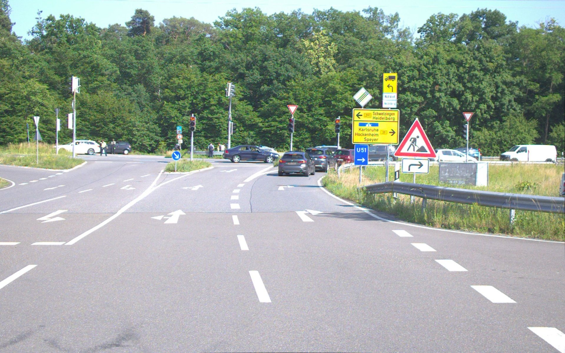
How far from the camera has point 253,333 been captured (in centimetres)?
857

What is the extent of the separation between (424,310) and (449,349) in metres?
2.01

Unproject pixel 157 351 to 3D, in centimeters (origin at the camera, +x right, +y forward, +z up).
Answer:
(-96, 783, -138)

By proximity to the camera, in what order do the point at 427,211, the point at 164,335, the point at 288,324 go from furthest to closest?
1. the point at 427,211
2. the point at 288,324
3. the point at 164,335

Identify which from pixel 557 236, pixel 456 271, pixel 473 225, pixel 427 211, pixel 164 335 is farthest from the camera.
pixel 427 211

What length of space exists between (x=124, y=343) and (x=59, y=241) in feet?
32.1

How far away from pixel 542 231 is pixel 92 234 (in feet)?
27.9

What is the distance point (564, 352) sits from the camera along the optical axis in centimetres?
789

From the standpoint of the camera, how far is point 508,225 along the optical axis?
793 inches

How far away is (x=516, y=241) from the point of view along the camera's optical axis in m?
18.0

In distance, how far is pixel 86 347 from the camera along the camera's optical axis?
26.2ft

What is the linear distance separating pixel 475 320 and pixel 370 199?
2059 cm

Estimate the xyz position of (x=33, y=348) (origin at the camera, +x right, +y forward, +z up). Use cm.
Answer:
(-195, 795, -138)

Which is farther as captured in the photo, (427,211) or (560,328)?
(427,211)

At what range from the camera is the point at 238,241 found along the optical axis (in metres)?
17.8

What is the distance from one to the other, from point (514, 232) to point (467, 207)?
2.85 m

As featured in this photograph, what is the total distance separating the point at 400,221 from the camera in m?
22.8

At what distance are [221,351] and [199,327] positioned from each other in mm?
1151

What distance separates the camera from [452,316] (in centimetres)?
963

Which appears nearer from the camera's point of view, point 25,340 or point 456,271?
point 25,340

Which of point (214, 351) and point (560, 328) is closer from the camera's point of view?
point (214, 351)

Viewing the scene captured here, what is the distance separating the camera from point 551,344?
27.3 feet

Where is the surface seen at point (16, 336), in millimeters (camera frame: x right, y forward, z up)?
(-2214, 8460, -1365)
